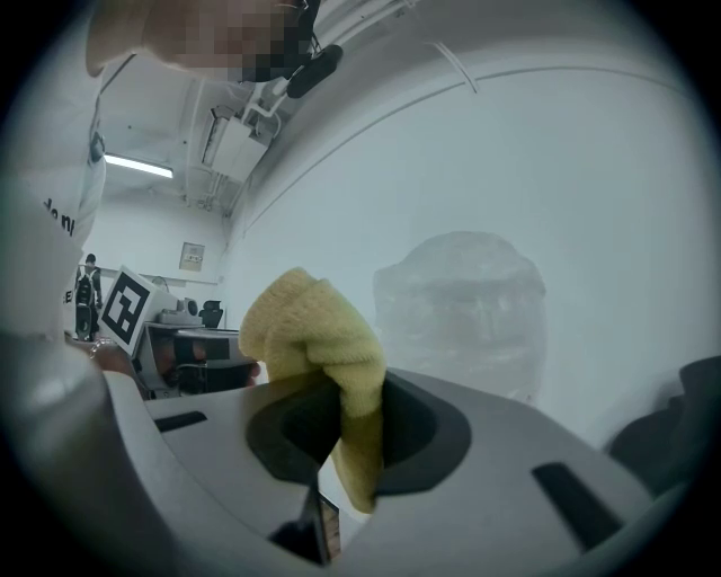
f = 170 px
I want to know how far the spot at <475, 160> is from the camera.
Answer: 14.5 inches
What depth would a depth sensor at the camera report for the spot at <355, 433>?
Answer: 3.4 inches
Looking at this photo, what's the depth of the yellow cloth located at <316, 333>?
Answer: 3.2 inches
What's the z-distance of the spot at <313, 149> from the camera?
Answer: 37.0 inches
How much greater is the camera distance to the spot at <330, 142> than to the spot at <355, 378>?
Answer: 29.3 inches
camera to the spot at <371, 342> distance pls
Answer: 3.5 inches
